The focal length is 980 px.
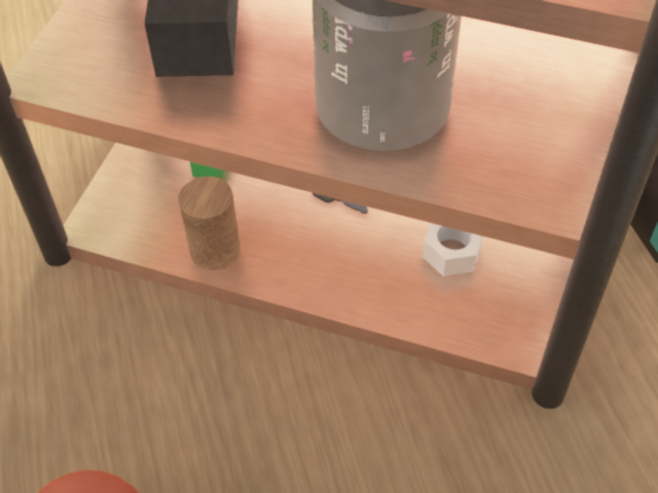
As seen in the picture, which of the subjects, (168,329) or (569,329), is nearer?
(569,329)

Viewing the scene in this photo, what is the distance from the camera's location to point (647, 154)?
1.485 feet

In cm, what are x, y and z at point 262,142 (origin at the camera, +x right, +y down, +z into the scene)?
(-3.9, -6.2, 57.7)

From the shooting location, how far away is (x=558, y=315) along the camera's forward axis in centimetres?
58.0

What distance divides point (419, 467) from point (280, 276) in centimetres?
16.9

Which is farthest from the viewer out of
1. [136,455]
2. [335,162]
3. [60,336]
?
[60,336]

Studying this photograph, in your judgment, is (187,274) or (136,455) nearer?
(136,455)

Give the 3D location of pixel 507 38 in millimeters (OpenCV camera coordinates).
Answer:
(115, -134, 627)

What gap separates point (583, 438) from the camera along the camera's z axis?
0.644 metres

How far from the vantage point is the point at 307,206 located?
742 millimetres

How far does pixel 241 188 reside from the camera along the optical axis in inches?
29.69

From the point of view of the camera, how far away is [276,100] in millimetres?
597

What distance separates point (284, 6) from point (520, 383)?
0.300 meters

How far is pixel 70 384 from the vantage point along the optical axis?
674 mm

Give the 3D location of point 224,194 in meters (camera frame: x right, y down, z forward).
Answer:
(-0.072, -0.036, 0.672)

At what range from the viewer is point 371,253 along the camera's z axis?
715mm

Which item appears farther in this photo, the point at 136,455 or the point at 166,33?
the point at 136,455

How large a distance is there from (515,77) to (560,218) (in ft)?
0.367

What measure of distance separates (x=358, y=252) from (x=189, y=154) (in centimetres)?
17.7

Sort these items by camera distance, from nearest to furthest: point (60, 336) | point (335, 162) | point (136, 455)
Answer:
1. point (335, 162)
2. point (136, 455)
3. point (60, 336)

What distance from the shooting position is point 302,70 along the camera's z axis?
24.11 inches

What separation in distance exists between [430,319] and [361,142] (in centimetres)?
17.1

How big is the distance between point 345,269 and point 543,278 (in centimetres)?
14.2
